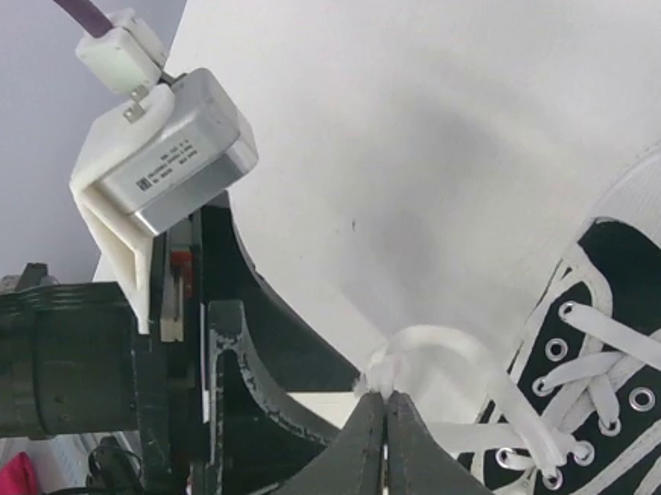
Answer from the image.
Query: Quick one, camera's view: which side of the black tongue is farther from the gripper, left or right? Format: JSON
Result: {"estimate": "right"}
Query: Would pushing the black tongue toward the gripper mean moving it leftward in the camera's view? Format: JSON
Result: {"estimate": "yes"}
